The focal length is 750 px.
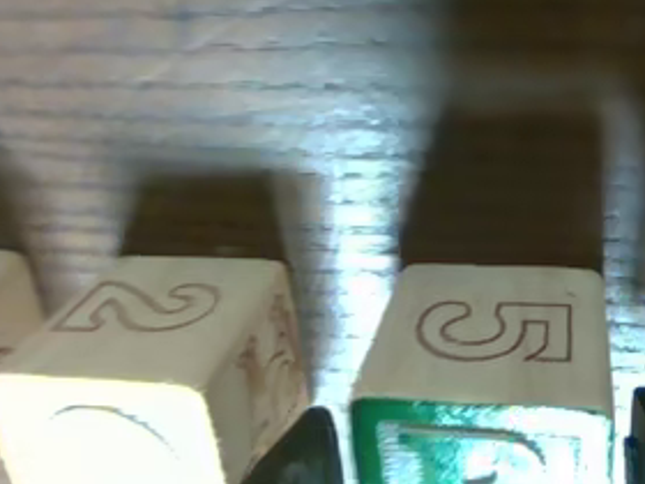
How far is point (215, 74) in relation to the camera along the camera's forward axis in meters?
0.106

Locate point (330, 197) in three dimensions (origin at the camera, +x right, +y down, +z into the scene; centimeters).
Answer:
(0.2, -0.7, 11.0)

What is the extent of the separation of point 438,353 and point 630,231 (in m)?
0.033

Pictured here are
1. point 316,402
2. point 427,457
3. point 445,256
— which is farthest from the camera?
point 316,402

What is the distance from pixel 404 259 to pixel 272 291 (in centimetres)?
2.0

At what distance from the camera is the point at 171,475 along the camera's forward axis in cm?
10.1

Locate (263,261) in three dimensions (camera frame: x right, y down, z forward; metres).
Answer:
(-0.008, 0.003, 0.117)

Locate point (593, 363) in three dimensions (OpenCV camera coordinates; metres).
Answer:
(0.032, 0.014, 0.085)

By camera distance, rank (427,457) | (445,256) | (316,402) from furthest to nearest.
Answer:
(316,402), (445,256), (427,457)

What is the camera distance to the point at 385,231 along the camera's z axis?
0.360 ft

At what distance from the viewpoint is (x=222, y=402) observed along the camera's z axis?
0.098 m

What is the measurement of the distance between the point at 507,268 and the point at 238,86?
4.5 centimetres

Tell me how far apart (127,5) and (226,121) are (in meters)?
0.020

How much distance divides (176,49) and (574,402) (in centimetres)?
7.0

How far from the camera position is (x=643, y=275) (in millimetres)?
100

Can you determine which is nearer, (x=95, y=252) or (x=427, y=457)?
(x=427, y=457)

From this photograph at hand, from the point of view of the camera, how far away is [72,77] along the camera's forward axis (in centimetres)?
11.3

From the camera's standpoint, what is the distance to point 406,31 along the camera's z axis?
9.5 centimetres

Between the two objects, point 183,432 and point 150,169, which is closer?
point 183,432

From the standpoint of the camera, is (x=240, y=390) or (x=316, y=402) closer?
(x=240, y=390)

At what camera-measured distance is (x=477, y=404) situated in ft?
0.270

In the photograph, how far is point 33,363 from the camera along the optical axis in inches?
4.04

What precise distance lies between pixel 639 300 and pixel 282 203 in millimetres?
54
